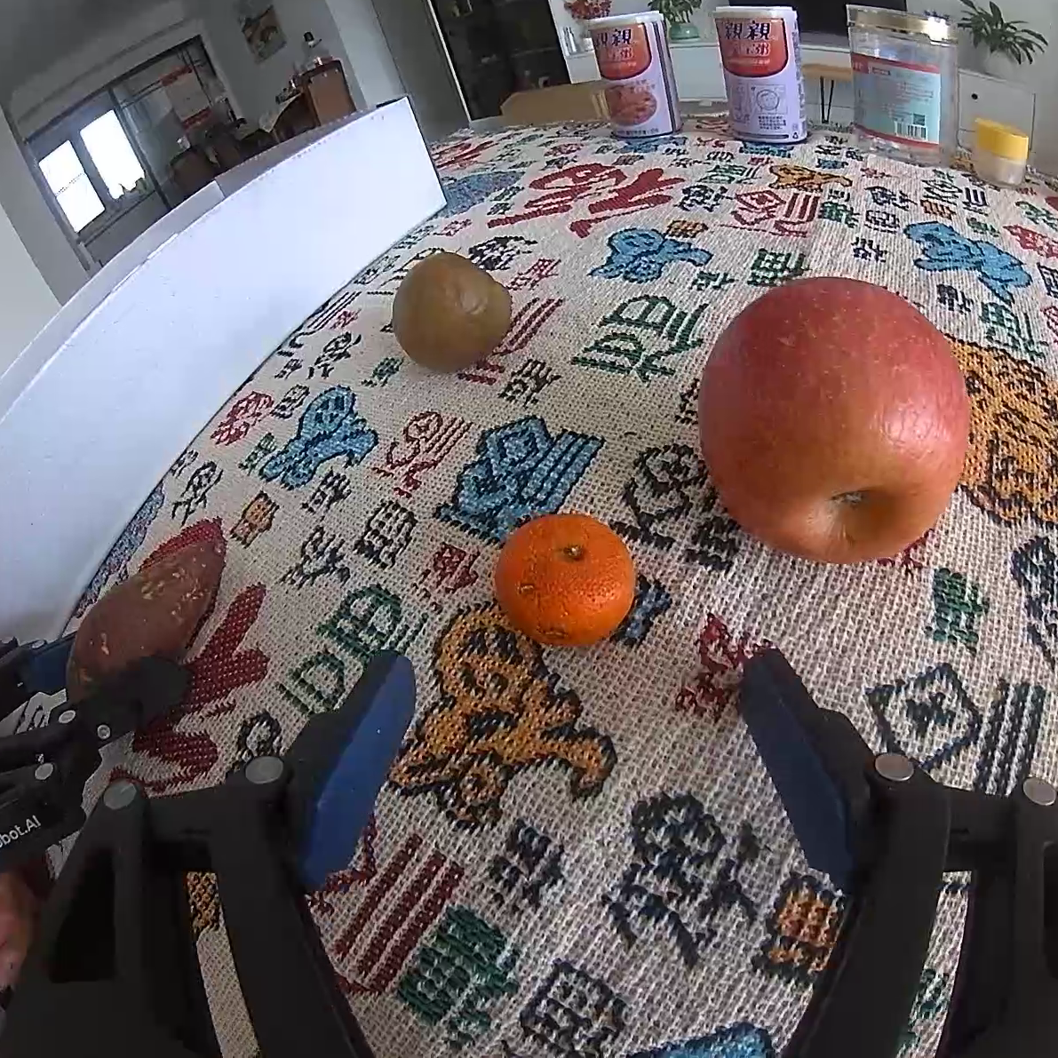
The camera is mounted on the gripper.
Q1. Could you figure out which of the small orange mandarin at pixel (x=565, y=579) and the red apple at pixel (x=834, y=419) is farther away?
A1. The small orange mandarin.

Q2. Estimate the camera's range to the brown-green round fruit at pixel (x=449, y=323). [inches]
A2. Approximately 7.6 in.

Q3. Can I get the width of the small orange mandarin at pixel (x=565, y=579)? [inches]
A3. Approximately 1.3 in.

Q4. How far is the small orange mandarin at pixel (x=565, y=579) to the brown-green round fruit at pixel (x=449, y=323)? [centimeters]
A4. Approximately 12.1 cm.

